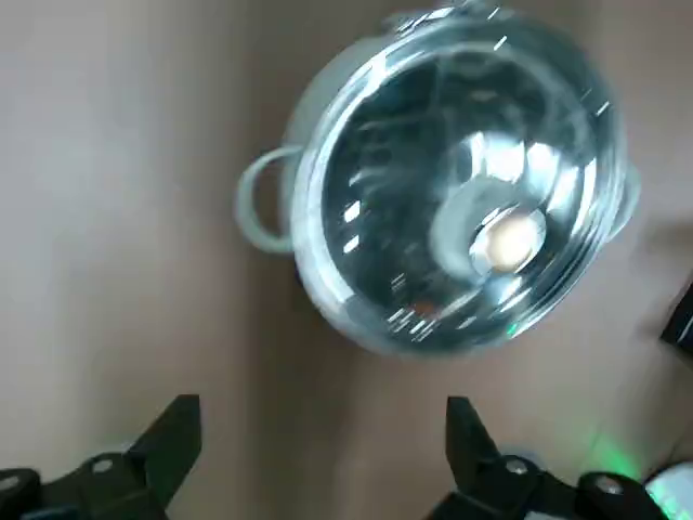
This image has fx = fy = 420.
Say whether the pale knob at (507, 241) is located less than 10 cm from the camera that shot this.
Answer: No
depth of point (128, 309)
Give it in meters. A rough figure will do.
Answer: The distance between the lens and point (128, 309) is 0.42 m.
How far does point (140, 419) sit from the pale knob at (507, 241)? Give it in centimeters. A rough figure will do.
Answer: The actual distance between the pale knob at (507, 241) and point (140, 419) is close to 44 cm.
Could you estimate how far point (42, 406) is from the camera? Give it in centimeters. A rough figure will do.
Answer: The camera sees point (42, 406) at a depth of 44 cm.
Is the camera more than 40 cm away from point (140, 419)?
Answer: Yes
